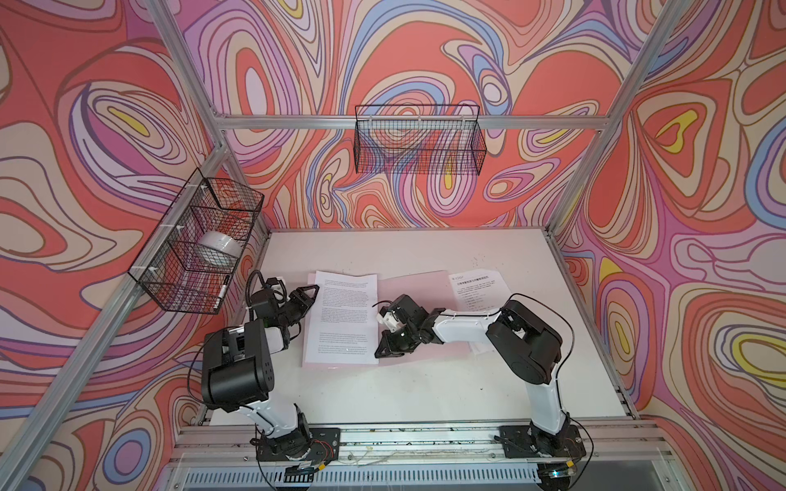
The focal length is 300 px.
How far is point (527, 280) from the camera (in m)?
1.084
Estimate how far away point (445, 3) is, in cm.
74.5
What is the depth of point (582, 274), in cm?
109.0
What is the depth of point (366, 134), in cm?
98.7
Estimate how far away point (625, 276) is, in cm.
87.1
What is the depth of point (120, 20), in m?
0.622
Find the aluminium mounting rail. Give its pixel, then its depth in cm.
(637, 442), 76.7 cm
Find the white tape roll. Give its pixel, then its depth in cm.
(214, 246), 72.0 cm
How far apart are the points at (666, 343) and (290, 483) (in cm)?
98.4
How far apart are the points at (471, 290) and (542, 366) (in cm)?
54.2
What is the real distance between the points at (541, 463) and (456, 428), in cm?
20.9
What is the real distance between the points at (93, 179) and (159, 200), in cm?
15.6
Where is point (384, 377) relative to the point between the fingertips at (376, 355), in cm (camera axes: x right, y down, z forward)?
2.4, 5.6, -2.8
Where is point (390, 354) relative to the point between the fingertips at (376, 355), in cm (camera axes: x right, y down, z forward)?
4.4, -3.0, -8.8
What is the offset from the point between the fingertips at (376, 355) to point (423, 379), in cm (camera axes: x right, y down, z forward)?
13.6, 5.9, -3.5
